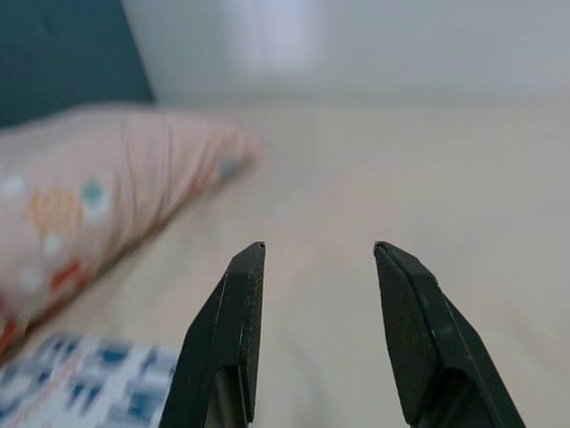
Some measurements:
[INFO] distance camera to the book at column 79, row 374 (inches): 13
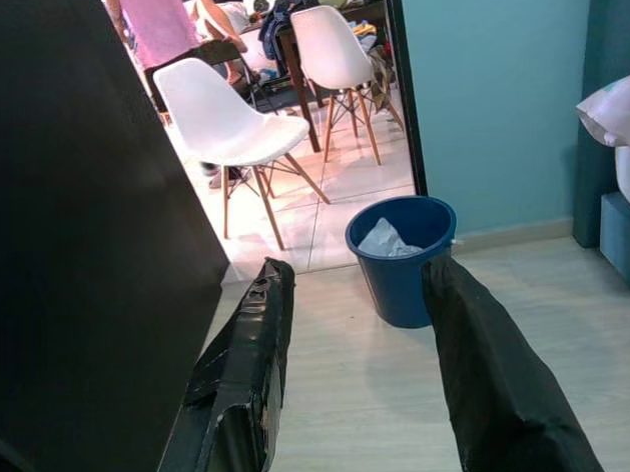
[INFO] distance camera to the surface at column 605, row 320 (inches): 38
